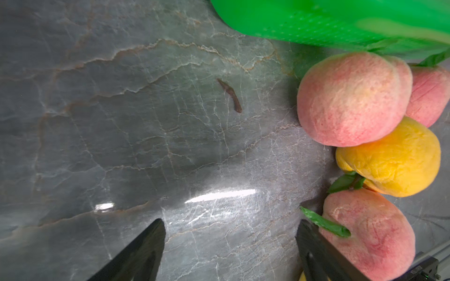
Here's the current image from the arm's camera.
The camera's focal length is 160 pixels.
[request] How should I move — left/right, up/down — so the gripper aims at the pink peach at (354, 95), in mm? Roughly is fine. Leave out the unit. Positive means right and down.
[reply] 84, -65
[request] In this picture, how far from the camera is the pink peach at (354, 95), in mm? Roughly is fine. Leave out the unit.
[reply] 105
